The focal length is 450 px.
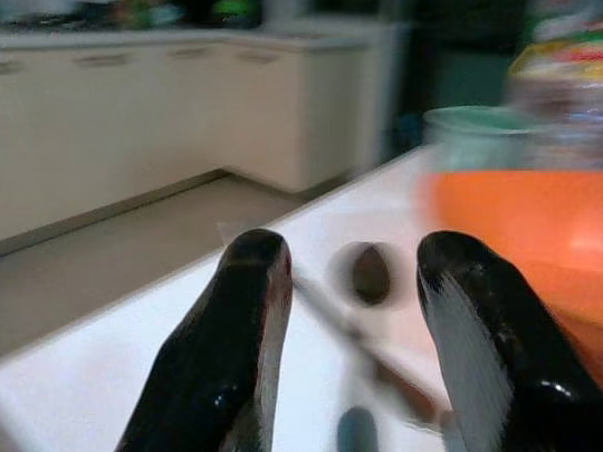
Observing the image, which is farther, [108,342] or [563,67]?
[563,67]

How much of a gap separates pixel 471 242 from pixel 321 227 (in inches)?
10.71

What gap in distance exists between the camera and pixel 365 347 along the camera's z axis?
0.239 metres

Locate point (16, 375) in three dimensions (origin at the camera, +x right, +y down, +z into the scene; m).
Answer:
(-0.134, 0.070, 0.220)

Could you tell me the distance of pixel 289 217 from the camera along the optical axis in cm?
37.4

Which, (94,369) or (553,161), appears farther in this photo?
(553,161)

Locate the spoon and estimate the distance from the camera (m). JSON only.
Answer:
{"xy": [369, 272], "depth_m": 0.294}

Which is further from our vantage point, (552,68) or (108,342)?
(552,68)

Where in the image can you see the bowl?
(554, 240)

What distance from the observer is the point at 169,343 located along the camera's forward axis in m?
0.067

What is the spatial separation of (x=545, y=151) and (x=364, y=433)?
0.349m

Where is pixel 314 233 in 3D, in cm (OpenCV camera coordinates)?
(1.0, 0.6, 34.9)

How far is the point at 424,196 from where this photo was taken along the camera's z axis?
287mm

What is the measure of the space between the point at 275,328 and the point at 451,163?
1.091 ft

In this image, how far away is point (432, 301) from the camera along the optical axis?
0.093m

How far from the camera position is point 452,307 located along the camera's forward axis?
0.261 ft

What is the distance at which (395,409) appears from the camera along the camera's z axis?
0.670 ft

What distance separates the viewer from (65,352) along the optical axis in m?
0.234

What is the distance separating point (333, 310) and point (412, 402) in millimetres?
73
